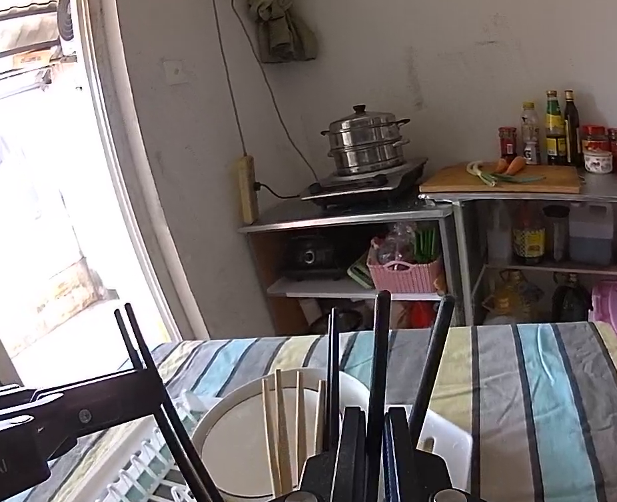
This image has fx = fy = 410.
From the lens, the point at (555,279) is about 1.256 metres away.
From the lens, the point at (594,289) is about 1.108 metres away.
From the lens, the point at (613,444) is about 0.242 metres away.
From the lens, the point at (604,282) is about 1.114 metres away.
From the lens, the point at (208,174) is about 1.307 metres away.
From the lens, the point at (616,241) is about 1.112 metres away.
